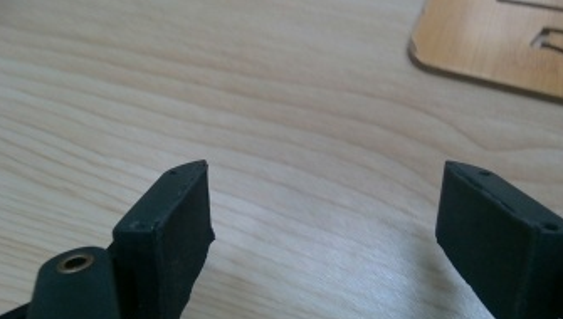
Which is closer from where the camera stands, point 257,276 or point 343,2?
point 257,276

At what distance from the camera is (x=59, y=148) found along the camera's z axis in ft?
0.507

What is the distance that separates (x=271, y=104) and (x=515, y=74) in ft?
0.324

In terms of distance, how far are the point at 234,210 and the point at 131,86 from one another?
8.3 cm

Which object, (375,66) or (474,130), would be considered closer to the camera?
(474,130)

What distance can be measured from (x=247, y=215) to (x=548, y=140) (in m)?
0.111

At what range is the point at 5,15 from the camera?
0.215 metres

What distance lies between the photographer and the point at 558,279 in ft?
0.211

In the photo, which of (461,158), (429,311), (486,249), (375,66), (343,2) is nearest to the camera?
(486,249)

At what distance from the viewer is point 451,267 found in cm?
11.0

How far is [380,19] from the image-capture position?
17.4cm

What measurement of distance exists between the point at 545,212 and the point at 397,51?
11.0 centimetres

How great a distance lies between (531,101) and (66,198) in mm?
183

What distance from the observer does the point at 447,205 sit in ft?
0.293

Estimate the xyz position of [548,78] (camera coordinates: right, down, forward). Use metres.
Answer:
(0.105, -0.032, 0.140)

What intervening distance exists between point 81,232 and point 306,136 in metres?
0.089

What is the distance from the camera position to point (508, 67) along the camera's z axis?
0.145m

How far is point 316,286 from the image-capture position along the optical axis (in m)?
0.112

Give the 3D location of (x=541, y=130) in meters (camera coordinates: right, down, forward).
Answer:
(0.096, -0.011, 0.131)

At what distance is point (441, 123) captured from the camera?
0.138 meters

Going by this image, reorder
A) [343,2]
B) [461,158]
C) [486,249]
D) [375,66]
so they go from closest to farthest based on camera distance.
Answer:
[486,249]
[461,158]
[375,66]
[343,2]

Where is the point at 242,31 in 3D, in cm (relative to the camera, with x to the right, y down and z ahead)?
(-1.9, -6.3, 18.1)
